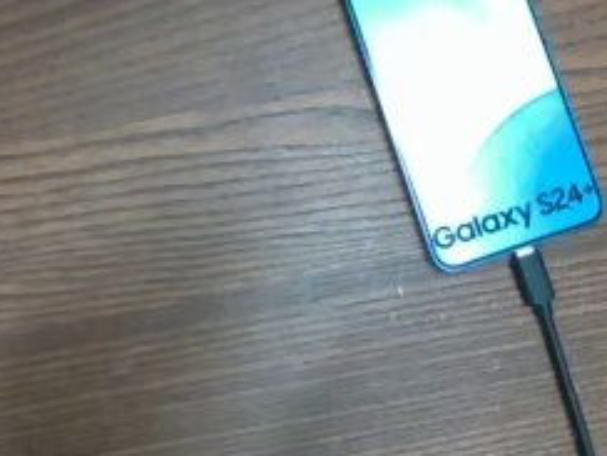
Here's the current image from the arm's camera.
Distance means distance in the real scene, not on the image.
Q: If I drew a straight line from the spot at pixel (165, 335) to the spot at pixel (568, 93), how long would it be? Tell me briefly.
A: ~7.6 inches
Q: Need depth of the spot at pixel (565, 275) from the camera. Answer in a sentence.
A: It's about 13.1 inches away.
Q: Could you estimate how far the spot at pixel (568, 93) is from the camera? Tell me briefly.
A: Approximately 13.4 inches.
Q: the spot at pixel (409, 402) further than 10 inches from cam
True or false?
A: true
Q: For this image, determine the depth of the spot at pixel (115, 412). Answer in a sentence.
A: The depth is 12.3 inches.
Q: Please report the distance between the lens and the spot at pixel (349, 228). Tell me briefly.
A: 12.9 inches or so.
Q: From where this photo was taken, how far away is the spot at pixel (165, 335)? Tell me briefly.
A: Somewhere near 12.5 inches.
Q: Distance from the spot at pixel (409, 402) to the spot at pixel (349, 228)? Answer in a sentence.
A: I'd say 2.8 inches.
